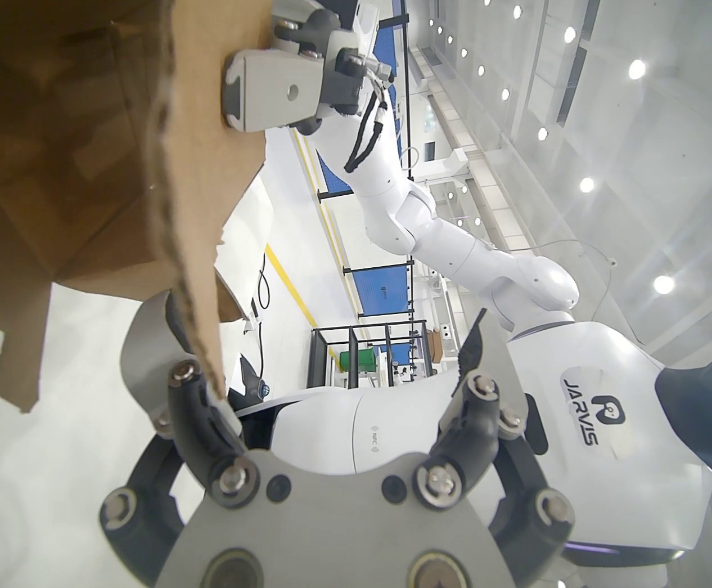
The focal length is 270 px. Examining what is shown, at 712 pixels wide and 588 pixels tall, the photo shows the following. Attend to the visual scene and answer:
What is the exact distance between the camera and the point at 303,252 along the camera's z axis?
260.0 centimetres

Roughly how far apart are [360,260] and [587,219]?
3.149 meters

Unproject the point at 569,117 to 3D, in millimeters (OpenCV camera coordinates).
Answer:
(2936, -2410, 3647)

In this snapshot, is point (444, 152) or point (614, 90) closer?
point (614, 90)

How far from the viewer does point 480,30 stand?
186.81 inches

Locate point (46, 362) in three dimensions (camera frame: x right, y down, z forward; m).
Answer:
(-0.220, 0.048, 0.164)

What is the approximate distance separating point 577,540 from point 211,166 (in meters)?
0.447

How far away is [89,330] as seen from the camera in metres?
0.198

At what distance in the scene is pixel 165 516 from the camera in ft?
0.196

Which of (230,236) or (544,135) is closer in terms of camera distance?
(230,236)

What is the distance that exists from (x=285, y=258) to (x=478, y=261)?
1.838 m

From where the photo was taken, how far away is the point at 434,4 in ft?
16.956

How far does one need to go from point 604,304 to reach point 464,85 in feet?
16.412

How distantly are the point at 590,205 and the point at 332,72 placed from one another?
15.882ft

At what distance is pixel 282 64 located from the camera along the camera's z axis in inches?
3.25

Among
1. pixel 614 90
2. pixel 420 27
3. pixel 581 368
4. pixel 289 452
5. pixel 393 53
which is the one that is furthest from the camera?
pixel 420 27

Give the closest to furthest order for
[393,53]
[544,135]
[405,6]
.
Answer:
[405,6], [393,53], [544,135]

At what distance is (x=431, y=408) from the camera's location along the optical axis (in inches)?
16.56

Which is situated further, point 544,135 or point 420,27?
point 420,27

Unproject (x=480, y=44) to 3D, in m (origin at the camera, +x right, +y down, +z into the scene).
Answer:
(2.306, -4.596, 4.835)

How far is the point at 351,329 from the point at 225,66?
96.92 inches

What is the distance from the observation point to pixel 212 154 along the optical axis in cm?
7.2

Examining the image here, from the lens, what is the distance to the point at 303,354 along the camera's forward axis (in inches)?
90.20
